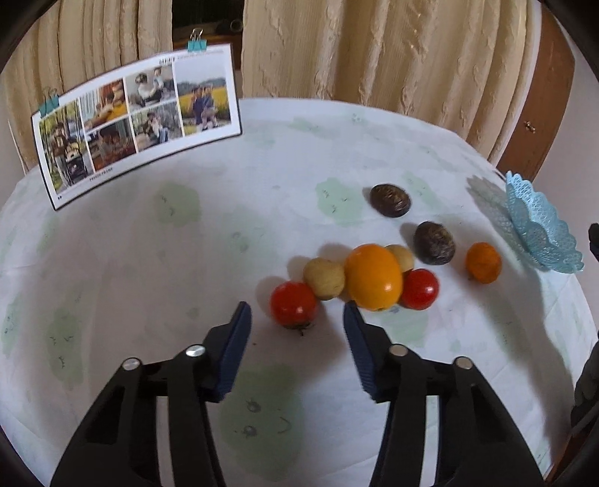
Please determine whether point (467,166) is closer to the camera than point (269,347). (Y/N)
N.
Please determine whether point (369,317) is closer to the camera than point (186,148). (Y/N)
Y.
Please determine whether point (361,311) is closer to the camera than point (342,212). (Y/N)
Y.
Between point (186,148) and point (269,347), what's the distance, in cm? Reply in plain English.
I'd say 26.7 cm.
How much distance lies between point (467,166) and point (307,269), point to point, in cm? Reply in plain English.
Roughly 43.5 cm in a straight line.
How far away from the viewer does point (307,269) sit, in cm? Reply in plain English.
Maybe 14.1 cm.
